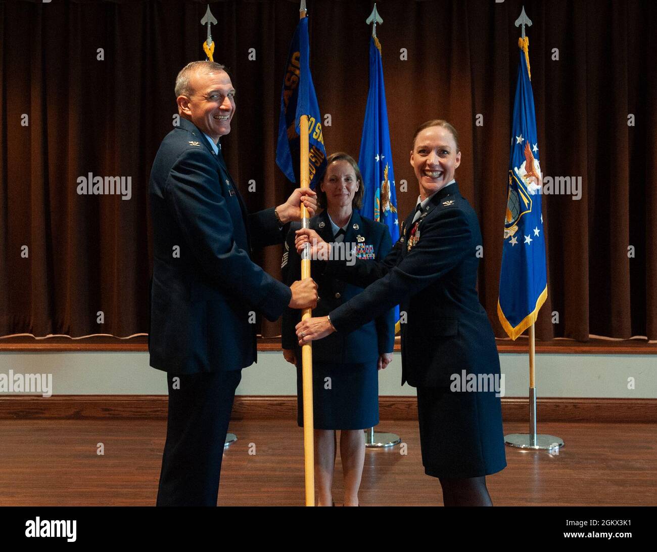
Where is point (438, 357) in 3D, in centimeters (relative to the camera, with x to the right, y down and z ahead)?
(35, 26, 206)

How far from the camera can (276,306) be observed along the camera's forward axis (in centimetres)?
219

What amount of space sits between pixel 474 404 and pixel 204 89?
1.37m

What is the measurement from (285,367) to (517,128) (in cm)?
231

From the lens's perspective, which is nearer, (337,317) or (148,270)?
(337,317)

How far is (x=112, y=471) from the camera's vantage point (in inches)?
141

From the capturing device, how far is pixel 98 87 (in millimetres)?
5172

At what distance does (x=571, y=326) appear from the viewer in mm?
5043

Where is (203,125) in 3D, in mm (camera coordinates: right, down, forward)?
(-432, -521, 2236)

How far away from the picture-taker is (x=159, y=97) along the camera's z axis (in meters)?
5.14

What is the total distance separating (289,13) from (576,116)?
2365 millimetres

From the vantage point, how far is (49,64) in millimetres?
5105

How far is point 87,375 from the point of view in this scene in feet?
15.6

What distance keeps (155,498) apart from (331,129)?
10.2ft

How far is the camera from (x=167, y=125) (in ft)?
16.8

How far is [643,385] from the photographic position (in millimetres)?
4590

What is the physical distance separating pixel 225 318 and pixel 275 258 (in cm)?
303

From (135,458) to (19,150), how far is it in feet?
9.33

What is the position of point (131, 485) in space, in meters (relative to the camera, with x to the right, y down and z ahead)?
(-1.02, 1.09, 3.35)
